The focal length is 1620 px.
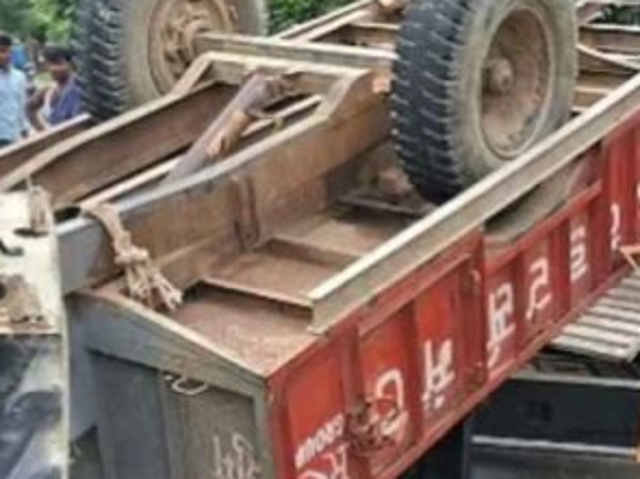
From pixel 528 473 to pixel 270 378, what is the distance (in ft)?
8.49

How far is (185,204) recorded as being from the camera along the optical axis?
538cm

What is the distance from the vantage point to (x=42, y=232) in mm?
3872

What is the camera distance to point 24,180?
578 centimetres

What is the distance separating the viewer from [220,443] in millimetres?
4984

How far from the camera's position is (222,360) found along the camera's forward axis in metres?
4.79

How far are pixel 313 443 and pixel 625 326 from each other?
194 centimetres

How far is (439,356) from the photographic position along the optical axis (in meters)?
5.65

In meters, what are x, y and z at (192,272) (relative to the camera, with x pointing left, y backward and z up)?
(0.43, -5.40, -0.11)

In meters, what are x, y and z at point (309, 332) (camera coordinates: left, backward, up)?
(0.03, -5.00, -0.29)

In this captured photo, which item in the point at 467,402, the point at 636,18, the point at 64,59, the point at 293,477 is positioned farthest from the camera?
the point at 64,59

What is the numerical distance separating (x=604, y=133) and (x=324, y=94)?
3.60 ft

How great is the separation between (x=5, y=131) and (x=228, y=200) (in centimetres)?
655

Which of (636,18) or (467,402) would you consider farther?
(636,18)

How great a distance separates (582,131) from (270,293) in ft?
5.13

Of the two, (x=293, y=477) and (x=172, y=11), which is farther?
(x=172, y=11)

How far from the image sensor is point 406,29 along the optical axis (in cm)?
573

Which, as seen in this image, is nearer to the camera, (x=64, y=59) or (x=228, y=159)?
(x=228, y=159)

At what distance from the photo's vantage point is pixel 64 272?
4830mm

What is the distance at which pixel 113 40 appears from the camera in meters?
6.37

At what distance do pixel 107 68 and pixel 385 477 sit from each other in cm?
205

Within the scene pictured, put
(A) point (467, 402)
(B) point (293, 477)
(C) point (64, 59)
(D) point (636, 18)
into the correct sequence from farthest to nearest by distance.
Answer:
1. (C) point (64, 59)
2. (D) point (636, 18)
3. (A) point (467, 402)
4. (B) point (293, 477)

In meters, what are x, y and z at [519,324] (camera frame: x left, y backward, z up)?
(-0.74, -6.06, -0.31)
